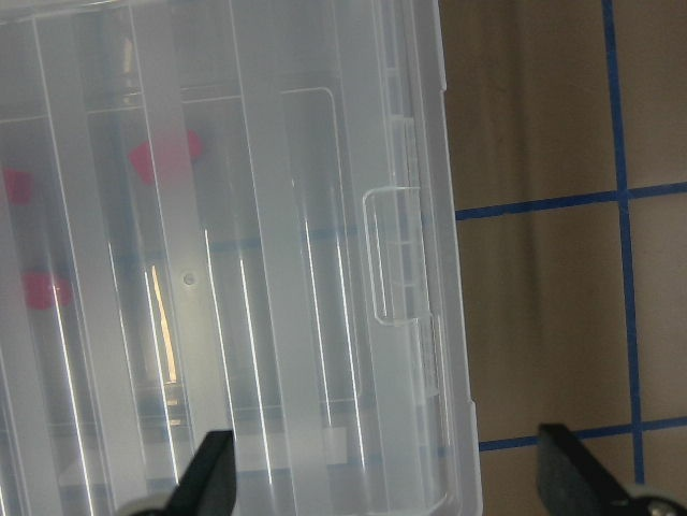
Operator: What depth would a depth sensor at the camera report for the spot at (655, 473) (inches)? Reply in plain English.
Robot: The depth is 20.4 inches.
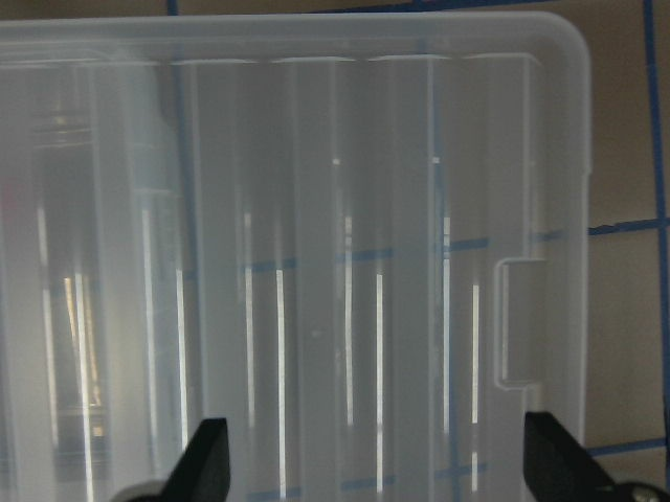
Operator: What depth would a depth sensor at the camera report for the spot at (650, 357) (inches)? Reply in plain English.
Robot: The depth is 20.4 inches.
